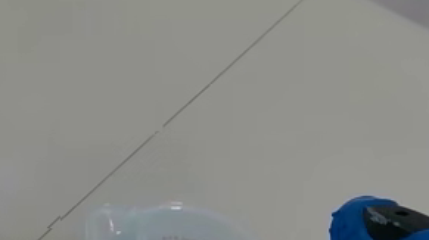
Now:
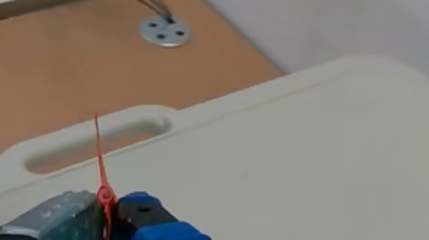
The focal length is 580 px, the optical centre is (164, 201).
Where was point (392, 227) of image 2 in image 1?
out of view
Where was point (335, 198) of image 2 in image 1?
out of view
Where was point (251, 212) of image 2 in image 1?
out of view
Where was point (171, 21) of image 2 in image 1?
out of view
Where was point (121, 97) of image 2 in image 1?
out of view
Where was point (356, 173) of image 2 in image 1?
out of view
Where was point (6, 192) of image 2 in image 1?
out of view
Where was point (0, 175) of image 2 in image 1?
out of view
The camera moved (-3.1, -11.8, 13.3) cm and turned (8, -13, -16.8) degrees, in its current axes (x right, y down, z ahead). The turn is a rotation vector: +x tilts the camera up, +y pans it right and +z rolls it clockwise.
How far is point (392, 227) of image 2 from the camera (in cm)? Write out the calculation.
In image 1: out of view, so can't triangulate
Estimated depth: about 36.0 cm
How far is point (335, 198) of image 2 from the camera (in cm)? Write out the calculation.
In image 1: out of view, so can't triangulate
Estimated depth: about 37.0 cm
